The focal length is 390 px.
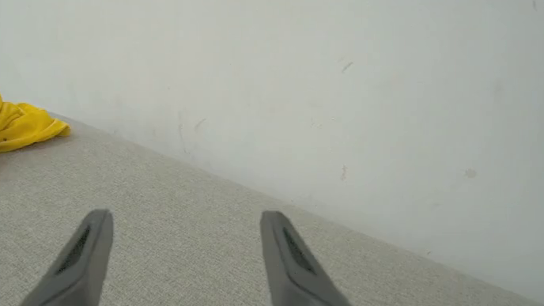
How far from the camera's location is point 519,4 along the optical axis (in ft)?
1.26

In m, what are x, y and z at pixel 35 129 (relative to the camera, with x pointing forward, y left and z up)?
(0.424, 0.282, 0.030)

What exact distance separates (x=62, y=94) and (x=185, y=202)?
52.2 centimetres

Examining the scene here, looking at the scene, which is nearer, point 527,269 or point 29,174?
point 29,174

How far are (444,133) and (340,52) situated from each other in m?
0.14

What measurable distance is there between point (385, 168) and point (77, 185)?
0.35 m

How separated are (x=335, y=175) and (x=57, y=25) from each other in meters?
0.56

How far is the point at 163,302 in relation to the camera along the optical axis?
243mm

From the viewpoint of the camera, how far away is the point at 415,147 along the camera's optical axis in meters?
0.47

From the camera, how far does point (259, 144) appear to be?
0.56m

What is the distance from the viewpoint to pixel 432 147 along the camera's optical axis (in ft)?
1.50

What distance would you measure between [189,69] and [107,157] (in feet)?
0.66

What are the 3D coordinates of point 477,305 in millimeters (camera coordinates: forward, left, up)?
(330, -155, -118)

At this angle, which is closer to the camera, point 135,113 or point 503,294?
point 503,294

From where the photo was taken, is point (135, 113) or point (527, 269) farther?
point (135, 113)

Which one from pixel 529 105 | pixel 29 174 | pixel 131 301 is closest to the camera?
pixel 131 301

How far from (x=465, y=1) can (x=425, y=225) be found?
0.790 ft

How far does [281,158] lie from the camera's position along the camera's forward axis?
0.55m

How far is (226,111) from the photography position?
564 mm

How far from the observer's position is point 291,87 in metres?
0.51

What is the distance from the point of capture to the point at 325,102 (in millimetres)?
494

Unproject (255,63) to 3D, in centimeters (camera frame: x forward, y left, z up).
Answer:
(51.6, 2.4, 11.5)

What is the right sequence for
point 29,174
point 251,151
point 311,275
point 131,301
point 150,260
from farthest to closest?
point 251,151 → point 29,174 → point 150,260 → point 131,301 → point 311,275
